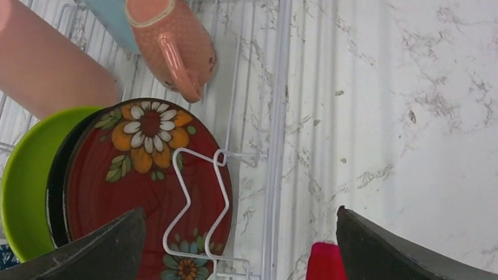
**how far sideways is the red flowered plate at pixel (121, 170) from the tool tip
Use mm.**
Left by 87 mm.

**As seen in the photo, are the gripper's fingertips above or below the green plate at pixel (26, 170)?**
Below.

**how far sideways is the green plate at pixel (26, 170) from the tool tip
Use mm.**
Left by 146 mm.

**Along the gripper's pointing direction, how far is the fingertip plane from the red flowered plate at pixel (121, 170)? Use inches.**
About 3.2 in.

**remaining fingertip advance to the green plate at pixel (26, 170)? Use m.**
About 0.069 m.

